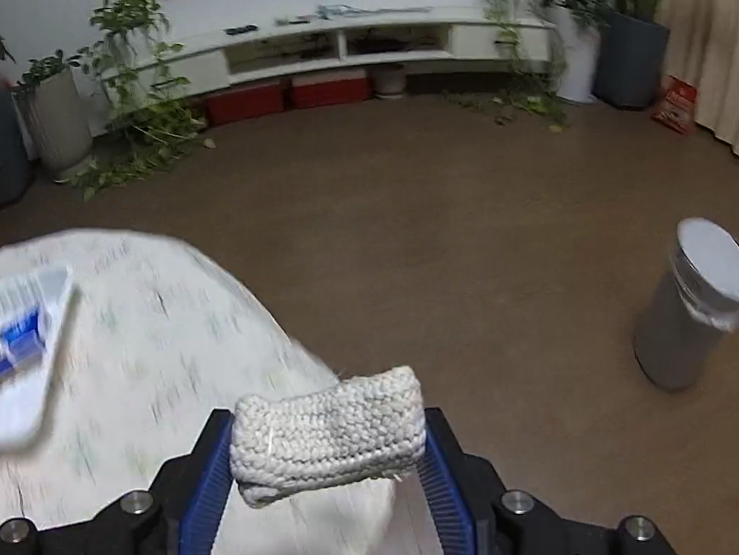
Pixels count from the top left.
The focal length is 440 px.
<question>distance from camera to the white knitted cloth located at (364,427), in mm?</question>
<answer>103mm</answer>
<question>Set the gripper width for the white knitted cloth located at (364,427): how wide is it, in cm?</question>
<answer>2.4cm</answer>
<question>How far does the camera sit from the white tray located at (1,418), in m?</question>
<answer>0.283m</answer>
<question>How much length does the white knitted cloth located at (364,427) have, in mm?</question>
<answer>49mm</answer>
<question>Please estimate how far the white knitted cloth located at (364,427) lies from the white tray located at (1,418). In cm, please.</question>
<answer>33.8cm</answer>
